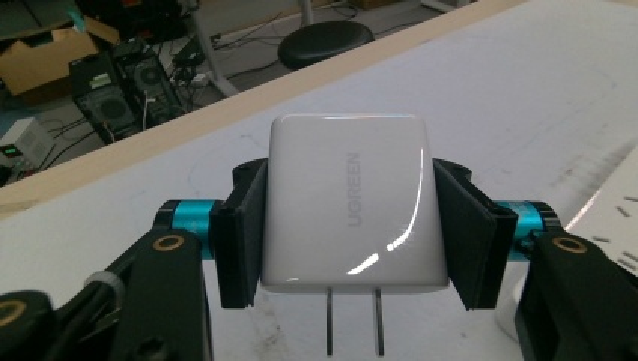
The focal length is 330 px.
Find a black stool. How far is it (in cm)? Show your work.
Position in the image: (324, 39)
Opposite edges: (278, 56), (363, 24)
Apparent size = √((363 - 278)² + (56 - 24)²) = 91 px
Actual size ≈ 30.2 cm
Depth = focal length · actual size / apparent size = 330 · 30.2 / 91 = 109.5 cm
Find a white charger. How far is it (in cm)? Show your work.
Position in the image: (352, 236)
Opposite edges: (265, 234), (441, 234)
Apparent size = 441 - 265 = 176 px
Actual size ≈ 4.9 cm
Depth = focal length · actual size / apparent size = 330 · 4.9 / 176 = 9.2 cm
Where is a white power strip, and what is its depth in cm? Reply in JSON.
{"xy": [604, 223], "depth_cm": 18.5}
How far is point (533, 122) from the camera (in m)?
0.30
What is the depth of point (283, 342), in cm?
18.9
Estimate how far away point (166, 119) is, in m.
1.50
